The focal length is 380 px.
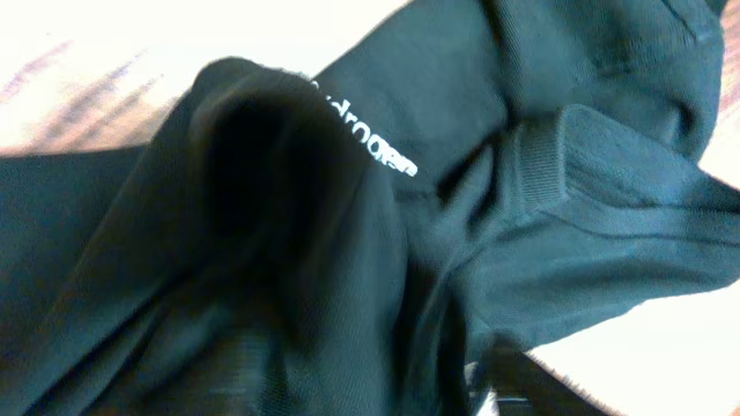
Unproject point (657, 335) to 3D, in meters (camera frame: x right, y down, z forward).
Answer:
(0.209, 0.093, 0.272)

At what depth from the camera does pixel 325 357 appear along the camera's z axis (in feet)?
0.363

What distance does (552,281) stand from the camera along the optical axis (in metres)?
0.168

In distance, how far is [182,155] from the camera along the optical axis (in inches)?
4.95

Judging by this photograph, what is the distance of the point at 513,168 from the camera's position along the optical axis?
0.155 metres

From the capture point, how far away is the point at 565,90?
0.169 meters

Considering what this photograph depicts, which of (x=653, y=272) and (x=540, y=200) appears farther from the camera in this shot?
(x=653, y=272)

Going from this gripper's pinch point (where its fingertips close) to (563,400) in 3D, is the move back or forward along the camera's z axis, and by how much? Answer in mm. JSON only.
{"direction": "back", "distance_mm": 35}

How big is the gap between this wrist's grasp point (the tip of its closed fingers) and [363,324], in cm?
2.1

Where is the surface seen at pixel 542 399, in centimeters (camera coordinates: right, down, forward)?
(2.8, 3.1, 6.1)

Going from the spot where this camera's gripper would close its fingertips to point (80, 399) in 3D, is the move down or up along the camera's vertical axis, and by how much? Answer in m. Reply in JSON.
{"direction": "down", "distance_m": 0.024}

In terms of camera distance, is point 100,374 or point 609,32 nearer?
point 100,374

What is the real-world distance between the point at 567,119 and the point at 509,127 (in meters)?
0.024

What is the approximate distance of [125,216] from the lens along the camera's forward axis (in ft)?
0.402

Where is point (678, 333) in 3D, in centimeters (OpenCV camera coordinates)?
(22.9, 9.3, 27.8)

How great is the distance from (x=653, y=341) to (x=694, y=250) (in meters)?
0.136

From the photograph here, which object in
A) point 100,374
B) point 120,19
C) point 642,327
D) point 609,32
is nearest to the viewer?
point 100,374

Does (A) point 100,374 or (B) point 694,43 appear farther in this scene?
(B) point 694,43

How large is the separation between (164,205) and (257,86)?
0.164 feet

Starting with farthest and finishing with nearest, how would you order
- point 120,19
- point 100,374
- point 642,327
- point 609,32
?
1. point 642,327
2. point 609,32
3. point 120,19
4. point 100,374

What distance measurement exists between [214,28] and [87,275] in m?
0.101

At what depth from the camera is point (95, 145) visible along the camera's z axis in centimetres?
14.6

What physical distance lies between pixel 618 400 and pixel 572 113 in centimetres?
24.3

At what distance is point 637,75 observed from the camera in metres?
0.163

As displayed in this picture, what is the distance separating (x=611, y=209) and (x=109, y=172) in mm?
207

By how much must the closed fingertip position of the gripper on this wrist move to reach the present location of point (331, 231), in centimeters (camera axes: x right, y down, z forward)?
(-1.2, -2.7, 2.2)

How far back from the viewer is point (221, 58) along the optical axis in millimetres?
148
